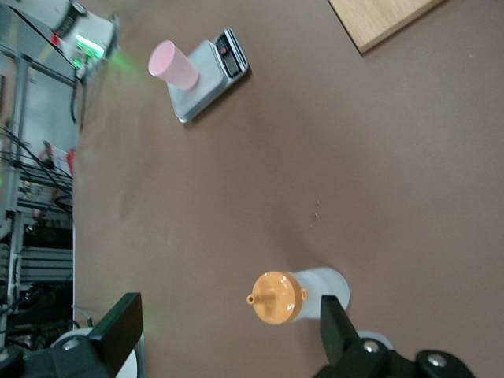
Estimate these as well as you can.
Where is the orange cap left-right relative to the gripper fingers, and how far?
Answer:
36mm to the right
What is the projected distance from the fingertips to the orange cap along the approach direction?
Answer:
144mm
